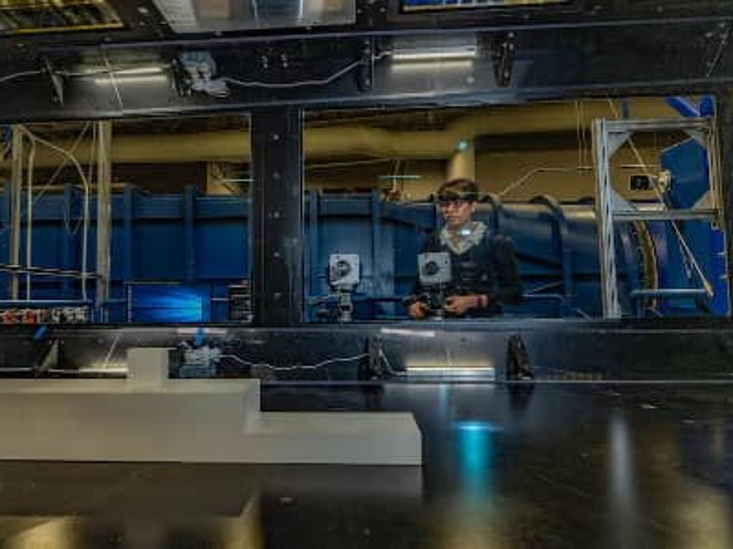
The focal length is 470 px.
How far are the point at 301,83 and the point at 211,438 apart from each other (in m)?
1.05

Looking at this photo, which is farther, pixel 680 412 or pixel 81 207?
pixel 81 207

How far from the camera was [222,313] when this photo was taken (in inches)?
107

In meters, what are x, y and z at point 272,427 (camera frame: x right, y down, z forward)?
(-0.13, 0.20, 0.60)

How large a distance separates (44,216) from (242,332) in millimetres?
2080

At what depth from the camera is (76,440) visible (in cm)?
55

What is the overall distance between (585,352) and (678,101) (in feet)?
2.73

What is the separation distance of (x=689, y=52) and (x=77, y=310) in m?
2.23

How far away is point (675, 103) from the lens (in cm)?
149

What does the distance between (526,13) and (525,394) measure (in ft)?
2.97

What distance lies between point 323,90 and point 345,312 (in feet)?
2.13

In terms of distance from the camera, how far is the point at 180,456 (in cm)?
56

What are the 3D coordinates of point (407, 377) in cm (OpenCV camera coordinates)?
(10, 26, 118)

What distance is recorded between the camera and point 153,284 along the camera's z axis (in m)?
2.54

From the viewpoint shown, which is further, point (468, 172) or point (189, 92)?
point (468, 172)

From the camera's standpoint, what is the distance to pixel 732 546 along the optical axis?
0.39 meters

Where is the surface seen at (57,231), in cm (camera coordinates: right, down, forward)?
(-180, -25, 254)

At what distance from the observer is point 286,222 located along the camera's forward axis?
4.13 feet

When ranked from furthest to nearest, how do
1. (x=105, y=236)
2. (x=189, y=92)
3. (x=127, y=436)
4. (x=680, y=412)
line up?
(x=105, y=236), (x=189, y=92), (x=680, y=412), (x=127, y=436)

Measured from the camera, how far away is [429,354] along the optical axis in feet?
3.99

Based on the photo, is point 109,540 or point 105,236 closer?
point 109,540

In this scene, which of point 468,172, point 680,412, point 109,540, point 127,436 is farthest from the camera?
point 468,172

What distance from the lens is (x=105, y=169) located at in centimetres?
232
